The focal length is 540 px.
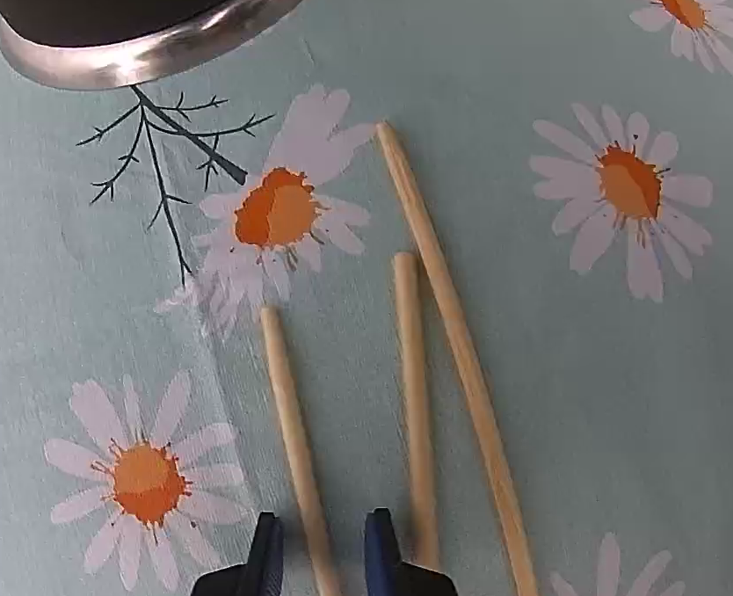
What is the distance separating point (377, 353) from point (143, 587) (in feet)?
0.277

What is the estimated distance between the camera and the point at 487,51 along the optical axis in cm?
15.1

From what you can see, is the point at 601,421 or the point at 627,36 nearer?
the point at 601,421

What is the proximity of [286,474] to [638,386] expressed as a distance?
0.095 meters

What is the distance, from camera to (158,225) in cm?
13.4

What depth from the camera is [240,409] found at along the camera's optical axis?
126mm

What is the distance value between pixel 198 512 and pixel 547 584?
0.092m

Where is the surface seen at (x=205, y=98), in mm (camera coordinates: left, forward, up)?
(44, 143, 58)

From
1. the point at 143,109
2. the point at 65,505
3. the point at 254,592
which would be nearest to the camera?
the point at 254,592

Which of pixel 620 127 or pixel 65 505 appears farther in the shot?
pixel 620 127

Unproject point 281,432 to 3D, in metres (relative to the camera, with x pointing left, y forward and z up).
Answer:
(0.020, 0.125, -0.032)

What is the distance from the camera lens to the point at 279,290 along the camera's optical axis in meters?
0.132

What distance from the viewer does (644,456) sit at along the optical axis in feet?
0.422

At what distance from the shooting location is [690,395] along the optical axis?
0.436 feet

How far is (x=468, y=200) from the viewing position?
5.50 inches

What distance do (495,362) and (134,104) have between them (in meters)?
0.123

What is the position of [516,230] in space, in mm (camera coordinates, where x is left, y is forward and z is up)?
(-39, 139, 18)

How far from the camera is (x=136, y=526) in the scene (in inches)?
4.64

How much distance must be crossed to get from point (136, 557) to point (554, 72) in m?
0.181

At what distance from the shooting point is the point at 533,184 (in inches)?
5.59

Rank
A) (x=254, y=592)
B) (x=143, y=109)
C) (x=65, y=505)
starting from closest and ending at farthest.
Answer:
(x=254, y=592) < (x=65, y=505) < (x=143, y=109)

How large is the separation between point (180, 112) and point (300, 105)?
0.110 feet
